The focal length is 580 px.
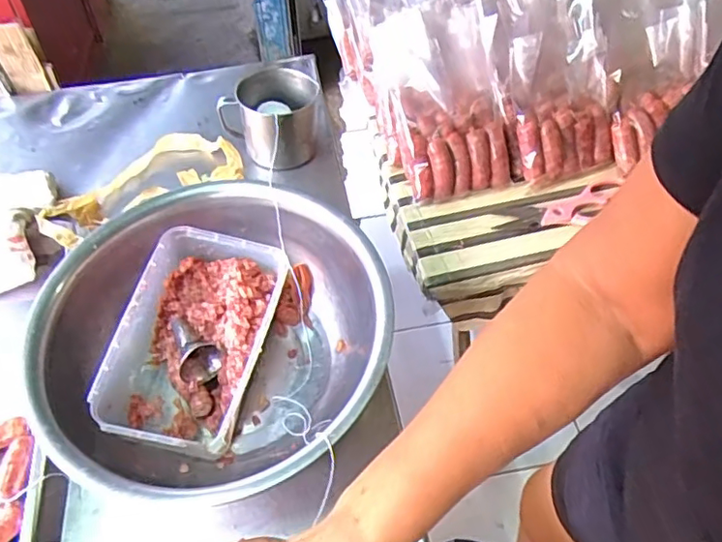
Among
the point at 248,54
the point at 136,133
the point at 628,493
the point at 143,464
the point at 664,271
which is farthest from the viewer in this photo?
the point at 248,54

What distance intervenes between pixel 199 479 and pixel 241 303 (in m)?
0.20

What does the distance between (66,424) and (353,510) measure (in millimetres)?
383

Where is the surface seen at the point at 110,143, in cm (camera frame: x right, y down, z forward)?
(-41.3, -21.0, 95.8)

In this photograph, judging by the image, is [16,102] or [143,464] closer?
[143,464]

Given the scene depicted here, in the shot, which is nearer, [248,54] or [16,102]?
[16,102]

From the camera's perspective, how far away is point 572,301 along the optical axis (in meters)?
0.36

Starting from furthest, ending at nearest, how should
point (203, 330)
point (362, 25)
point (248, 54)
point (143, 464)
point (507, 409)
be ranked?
point (248, 54)
point (362, 25)
point (203, 330)
point (143, 464)
point (507, 409)

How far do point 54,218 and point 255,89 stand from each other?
0.34m

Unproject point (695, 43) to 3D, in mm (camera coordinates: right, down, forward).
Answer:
(452, -308, 784)

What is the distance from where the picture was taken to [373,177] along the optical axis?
1.82 meters

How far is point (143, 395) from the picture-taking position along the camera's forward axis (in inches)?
26.13

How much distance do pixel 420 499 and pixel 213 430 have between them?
36.8 centimetres

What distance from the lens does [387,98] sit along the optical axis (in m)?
0.79

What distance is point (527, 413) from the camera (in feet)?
1.19

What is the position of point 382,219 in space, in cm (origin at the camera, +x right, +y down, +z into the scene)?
(6.1, -14.4, 161.6)

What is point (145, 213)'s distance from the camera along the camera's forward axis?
697 mm

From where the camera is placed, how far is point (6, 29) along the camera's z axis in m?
1.46

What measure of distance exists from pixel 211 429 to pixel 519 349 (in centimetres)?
41.2

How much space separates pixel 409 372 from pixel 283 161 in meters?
0.73

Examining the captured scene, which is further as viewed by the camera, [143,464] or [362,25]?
[362,25]

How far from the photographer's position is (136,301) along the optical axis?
0.65 m

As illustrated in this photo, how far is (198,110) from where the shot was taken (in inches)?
39.59
